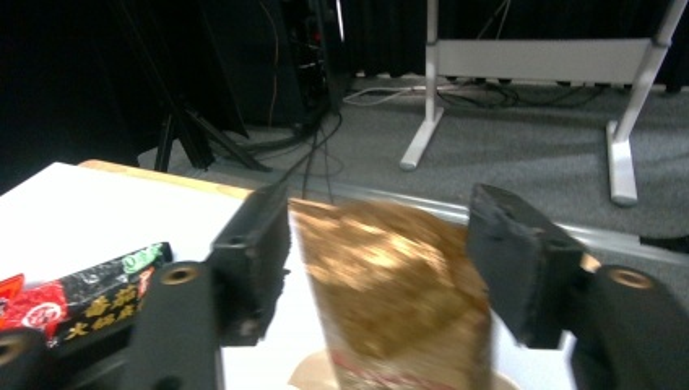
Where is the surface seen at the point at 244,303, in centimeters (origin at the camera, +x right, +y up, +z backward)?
(-2.1, -2.3, -7.3)

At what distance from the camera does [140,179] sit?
0.529 meters

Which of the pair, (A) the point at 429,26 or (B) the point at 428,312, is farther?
(A) the point at 429,26

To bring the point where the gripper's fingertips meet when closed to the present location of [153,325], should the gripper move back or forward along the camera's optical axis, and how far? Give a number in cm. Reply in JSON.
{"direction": "back", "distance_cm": 5.7}

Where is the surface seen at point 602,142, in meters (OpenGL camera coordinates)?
(1.064, 0.215, -1.443)

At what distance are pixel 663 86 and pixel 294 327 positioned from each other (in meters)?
2.159

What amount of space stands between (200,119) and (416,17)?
48.24 inches

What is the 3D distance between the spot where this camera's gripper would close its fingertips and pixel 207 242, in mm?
341

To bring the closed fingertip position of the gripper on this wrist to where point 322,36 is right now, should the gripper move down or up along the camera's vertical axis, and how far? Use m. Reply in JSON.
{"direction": "up", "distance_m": 0.643}

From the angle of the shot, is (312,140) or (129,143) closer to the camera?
(129,143)

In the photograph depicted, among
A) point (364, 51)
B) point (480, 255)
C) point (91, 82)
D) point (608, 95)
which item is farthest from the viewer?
point (364, 51)

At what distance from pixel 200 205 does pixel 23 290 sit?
0.204 m

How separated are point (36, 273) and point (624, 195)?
149.8 cm

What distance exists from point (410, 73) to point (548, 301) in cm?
218.6

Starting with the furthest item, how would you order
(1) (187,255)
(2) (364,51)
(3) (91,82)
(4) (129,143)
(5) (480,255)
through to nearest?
(2) (364,51)
(4) (129,143)
(3) (91,82)
(1) (187,255)
(5) (480,255)

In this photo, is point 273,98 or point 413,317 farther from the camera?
point 273,98

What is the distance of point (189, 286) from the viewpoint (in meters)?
0.063

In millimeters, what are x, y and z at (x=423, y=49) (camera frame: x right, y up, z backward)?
(446, 813, -1976)

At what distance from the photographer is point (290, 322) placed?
1.037ft

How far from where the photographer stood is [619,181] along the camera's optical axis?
1.216 metres

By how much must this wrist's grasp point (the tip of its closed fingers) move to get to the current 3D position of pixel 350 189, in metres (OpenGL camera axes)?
(0.017, 0.027, -1.327)

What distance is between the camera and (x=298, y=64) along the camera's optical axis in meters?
1.580

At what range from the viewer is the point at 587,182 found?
4.208 ft

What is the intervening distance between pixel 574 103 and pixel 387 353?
199.3 cm

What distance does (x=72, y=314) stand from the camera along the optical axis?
0.336 meters

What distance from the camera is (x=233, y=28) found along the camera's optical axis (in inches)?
53.55

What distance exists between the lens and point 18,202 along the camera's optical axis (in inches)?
20.65
